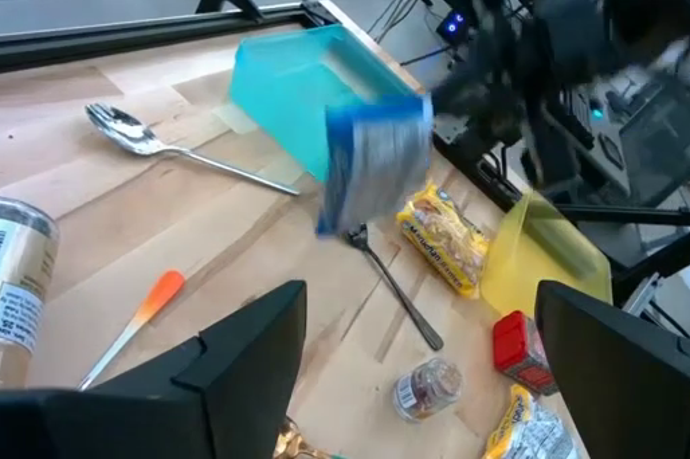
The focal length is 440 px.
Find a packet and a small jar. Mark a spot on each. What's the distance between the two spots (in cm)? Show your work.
Packet: pixel (530, 436), depth ≈ 40.2 cm
Small jar: pixel (428, 387), depth ≈ 36.1 cm
Offset across the image ≈ 11.7 cm
Depth offset = 40.2 − 36.1 = 4.1 cm
Total distance = √(offset across the image² + depth offset²) = √(11.7² + 4.1²) = 12.4 cm
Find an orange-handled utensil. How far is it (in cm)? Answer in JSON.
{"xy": [172, 279], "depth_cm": 33.0}
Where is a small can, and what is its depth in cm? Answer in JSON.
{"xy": [4, 231], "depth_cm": 23.3}
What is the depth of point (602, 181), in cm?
114.1
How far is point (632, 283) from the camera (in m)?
0.74
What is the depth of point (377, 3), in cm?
373.3
